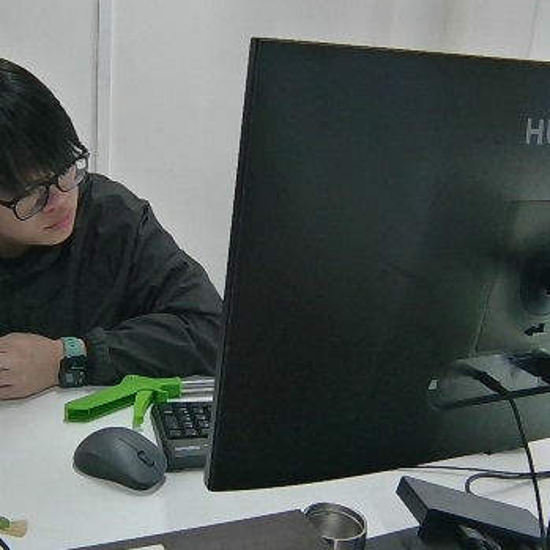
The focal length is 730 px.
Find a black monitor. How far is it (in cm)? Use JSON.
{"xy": [416, 186], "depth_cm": 49.6}
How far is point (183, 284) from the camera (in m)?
1.074
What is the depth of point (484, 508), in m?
0.673
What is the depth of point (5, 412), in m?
0.913
